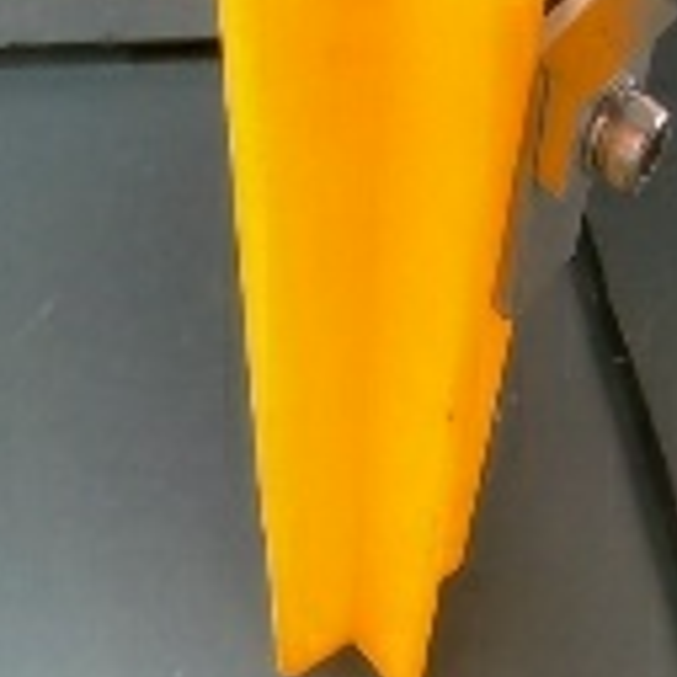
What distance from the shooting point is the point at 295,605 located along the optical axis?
18.8 centimetres

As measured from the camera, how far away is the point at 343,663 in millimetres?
209

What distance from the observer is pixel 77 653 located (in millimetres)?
210

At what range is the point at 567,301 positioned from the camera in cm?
26.6

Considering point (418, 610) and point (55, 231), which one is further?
point (55, 231)

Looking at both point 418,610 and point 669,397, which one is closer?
point 418,610

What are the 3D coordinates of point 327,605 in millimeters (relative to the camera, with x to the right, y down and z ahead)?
(-2, 46, 191)

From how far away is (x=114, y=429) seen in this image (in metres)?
0.241

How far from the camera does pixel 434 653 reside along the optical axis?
0.210m

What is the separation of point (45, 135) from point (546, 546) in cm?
20.0

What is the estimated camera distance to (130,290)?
265mm

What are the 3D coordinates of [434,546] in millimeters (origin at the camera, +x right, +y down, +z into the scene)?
(19, 31, 165)

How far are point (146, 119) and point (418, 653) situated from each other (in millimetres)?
181

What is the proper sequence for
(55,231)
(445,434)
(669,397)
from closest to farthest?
(445,434) < (669,397) < (55,231)

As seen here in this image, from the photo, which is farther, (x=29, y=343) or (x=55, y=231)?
(x=55, y=231)

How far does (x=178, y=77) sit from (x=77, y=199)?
5.6cm

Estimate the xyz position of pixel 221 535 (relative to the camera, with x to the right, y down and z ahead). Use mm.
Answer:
(-31, 40, 226)

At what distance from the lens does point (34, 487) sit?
0.760 ft

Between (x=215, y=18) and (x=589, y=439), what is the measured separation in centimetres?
17.8

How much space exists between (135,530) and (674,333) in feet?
0.509

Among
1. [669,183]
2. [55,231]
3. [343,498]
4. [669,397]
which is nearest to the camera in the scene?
[343,498]

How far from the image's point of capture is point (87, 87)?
31.0cm

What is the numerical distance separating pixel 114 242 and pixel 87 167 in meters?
0.030
